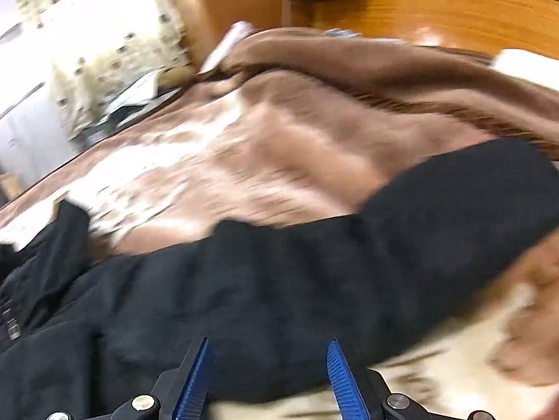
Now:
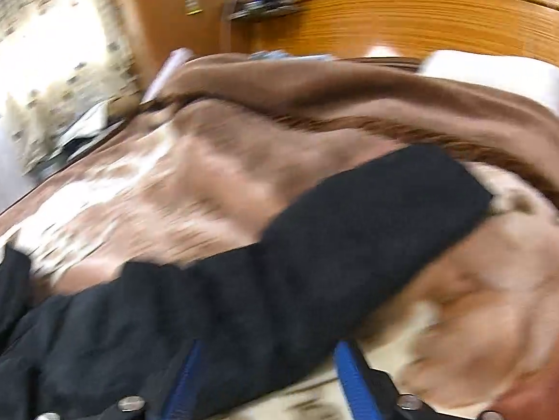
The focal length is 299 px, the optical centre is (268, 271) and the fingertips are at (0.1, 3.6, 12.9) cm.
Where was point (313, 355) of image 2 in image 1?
[417, 329]
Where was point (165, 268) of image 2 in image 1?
[262, 230]
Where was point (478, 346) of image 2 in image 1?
out of view
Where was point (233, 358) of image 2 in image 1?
[337, 329]
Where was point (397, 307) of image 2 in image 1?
[499, 286]
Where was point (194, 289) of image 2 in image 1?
[296, 254]
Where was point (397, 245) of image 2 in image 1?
[503, 227]
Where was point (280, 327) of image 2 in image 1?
[384, 299]
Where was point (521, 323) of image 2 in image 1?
out of view
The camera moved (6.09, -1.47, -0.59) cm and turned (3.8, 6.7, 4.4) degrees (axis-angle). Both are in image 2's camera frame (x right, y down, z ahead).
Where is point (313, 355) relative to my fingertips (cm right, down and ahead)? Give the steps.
Match in image 1: (417, 329)
Lens distortion: too large to triangulate
Estimated depth ≈ 23.0 cm
Right of the camera ≈ 3.6 cm
Down from the camera ≈ 6.7 cm
From the fingertips = (right, down, depth) − fingertips = (3.6, 6.7, 23.0) − (0.1, 3.6, 12.9) = (3.5, 3.1, 10.1) cm
Between the fingers? no
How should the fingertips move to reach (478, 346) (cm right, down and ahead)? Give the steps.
Match in image 1: out of view, so can't triangulate
Estimated depth ≈ 15.7 cm
Right of the camera ≈ 13.9 cm
Down from the camera ≈ 5.0 cm
From the fingertips = (right, down, depth) − fingertips = (13.9, 5.0, 15.7) − (0.1, 3.6, 12.9) = (13.8, 1.4, 2.8) cm
Between the fingers? no
